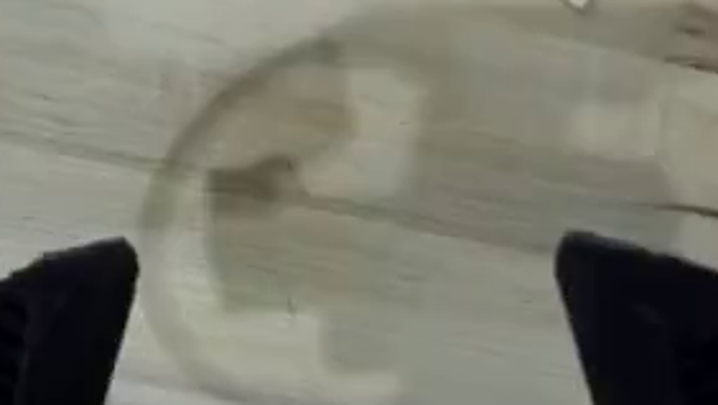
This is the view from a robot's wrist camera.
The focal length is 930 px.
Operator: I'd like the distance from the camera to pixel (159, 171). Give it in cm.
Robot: Around 38.9 cm.
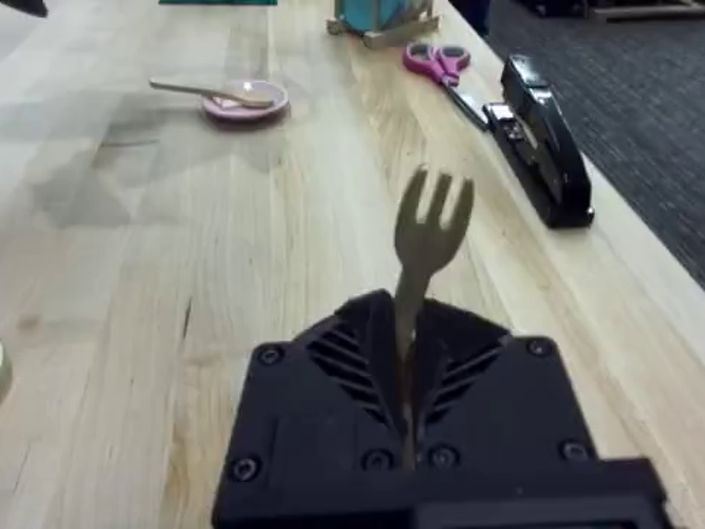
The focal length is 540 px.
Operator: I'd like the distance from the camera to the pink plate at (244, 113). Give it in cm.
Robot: Around 49.5 cm.
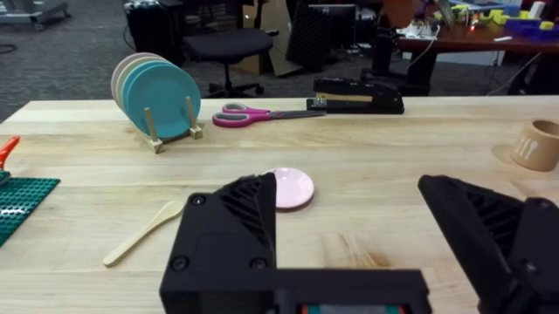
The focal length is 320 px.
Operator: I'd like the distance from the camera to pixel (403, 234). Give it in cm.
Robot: Around 37.2 cm.
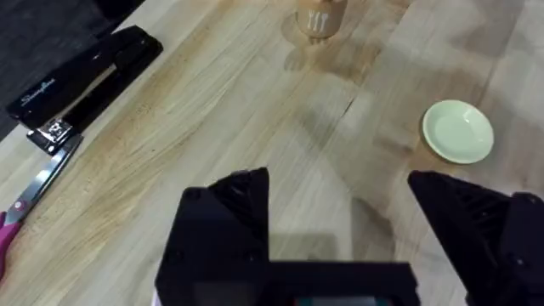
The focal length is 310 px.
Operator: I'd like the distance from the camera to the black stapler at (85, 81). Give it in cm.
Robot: Around 33.1 cm.
